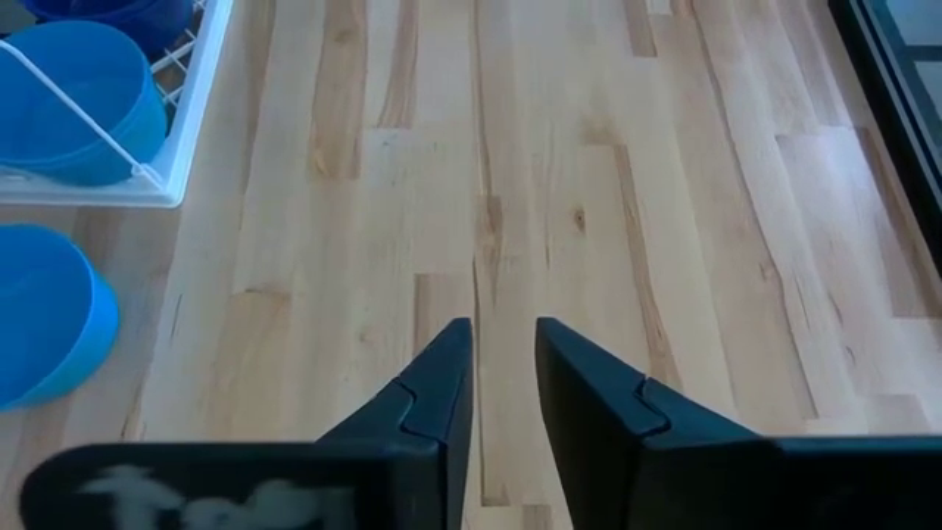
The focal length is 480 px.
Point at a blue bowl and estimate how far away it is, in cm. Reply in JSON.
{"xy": [56, 296], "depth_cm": 32.4}
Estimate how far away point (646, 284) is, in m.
0.35
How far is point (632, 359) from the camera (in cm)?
33.3
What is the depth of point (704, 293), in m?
0.35
